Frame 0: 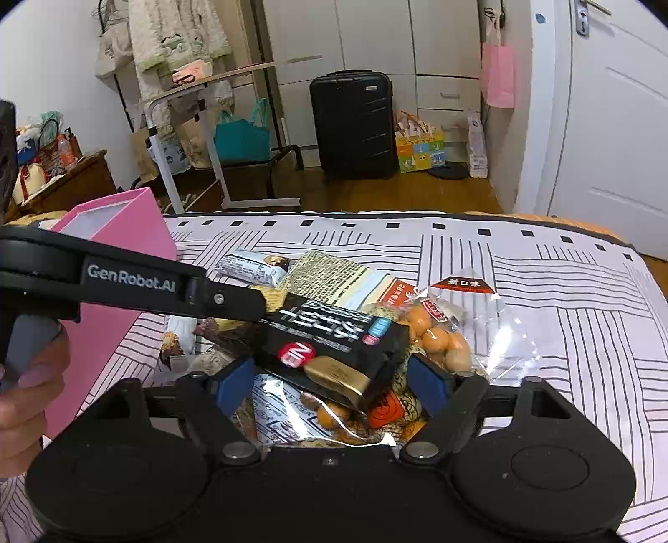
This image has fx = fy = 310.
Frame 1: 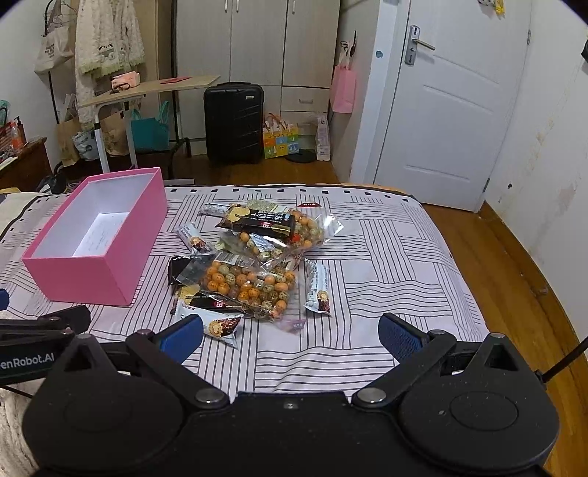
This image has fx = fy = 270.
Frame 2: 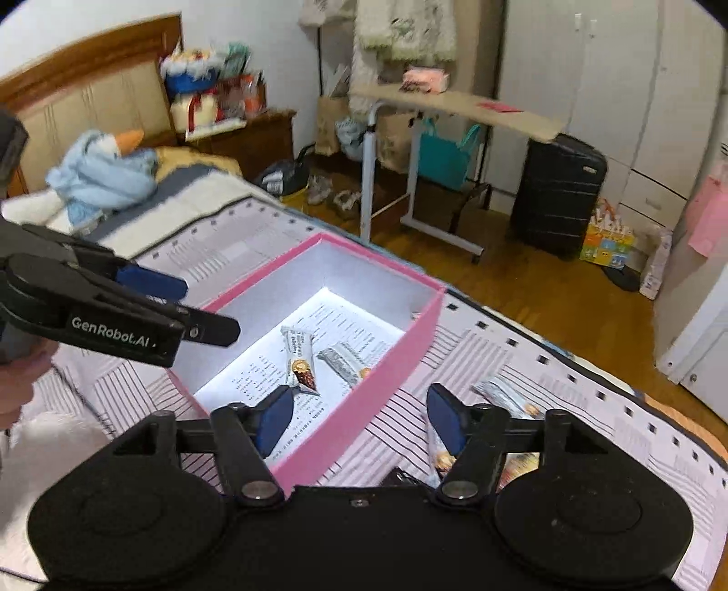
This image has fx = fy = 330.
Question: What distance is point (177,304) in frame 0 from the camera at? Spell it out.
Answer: Ten centimetres

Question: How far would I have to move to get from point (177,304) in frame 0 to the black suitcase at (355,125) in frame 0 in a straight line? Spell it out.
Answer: One hundred thirty-nine centimetres

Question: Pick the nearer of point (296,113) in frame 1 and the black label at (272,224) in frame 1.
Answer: The black label at (272,224) in frame 1

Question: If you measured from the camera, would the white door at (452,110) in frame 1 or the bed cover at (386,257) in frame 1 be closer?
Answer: The bed cover

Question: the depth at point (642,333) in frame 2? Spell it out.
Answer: One hundred five centimetres

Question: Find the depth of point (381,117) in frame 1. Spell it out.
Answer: One hundred twenty-one centimetres

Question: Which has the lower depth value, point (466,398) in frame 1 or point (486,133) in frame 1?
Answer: Point (466,398) in frame 1

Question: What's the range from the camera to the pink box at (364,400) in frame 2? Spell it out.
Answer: Thirty-three centimetres

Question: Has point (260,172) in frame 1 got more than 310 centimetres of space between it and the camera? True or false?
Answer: False

